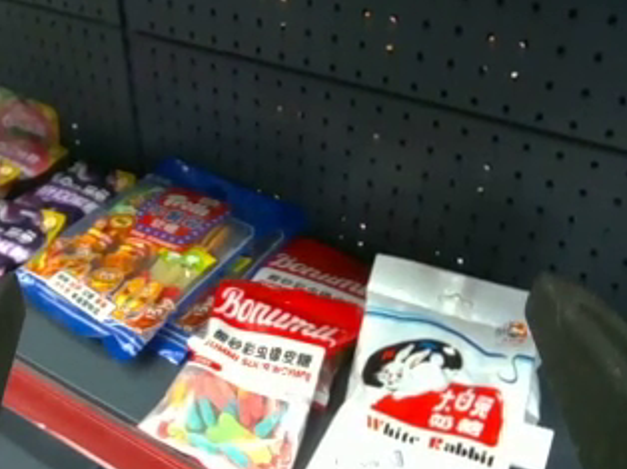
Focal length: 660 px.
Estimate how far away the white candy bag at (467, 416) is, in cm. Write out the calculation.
Actual size ≈ 13.3 cm
Edges: (350, 383), (536, 437)
Size in the image = √((536 − 350)² + (437 − 383)²) = 194 px
Distance = focal length × actual size ÷ size in the image = 660 × 13.3 ÷ 194 = 45.2 cm
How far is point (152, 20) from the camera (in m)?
0.63
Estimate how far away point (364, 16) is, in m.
0.52
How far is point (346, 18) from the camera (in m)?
0.53
